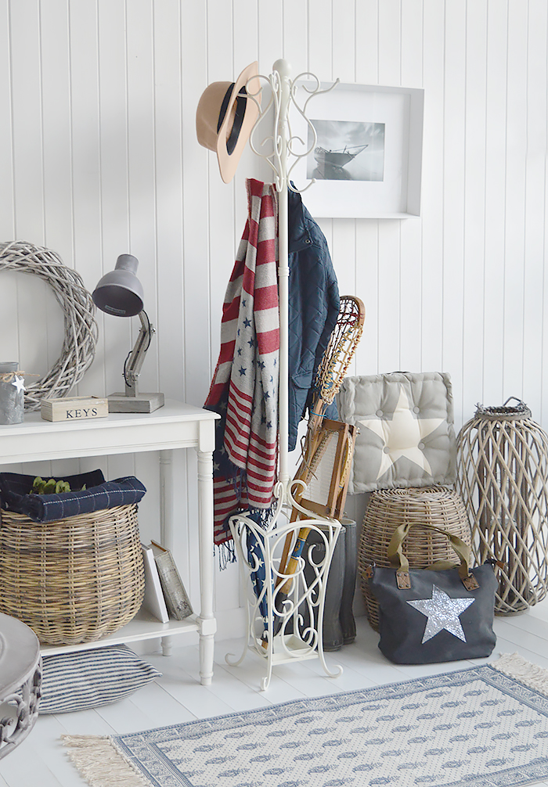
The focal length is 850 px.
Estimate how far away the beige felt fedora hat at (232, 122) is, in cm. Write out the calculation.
Opposite edges: (256, 62), (224, 182)
Physical span ≈ 35.0 cm
Apparent span = √((256 - 224)² + (182 - 62)²) = 124 px
Distance from the camera = focal length · physical span / apparent span = 850 · 35.0 / 124 = 239.9 cm
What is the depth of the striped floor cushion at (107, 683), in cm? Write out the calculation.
Opposite edges: (42, 693), (161, 673)
Physical span ≈ 33.3 cm
Apparent span = √((161 - 42)² + (693 - 673)²) = 121 px
Distance from the camera = focal length · physical span / apparent span = 850 · 33.3 / 121 = 233.9 cm
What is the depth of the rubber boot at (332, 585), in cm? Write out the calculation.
Opposite edges: (341, 527), (341, 648)
Physical span ≈ 38.0 cm
Apparent span = 648 - 527 = 121 px
Distance from the camera = focal length · physical span / apparent span = 850 · 38.0 / 121 = 266.9 cm
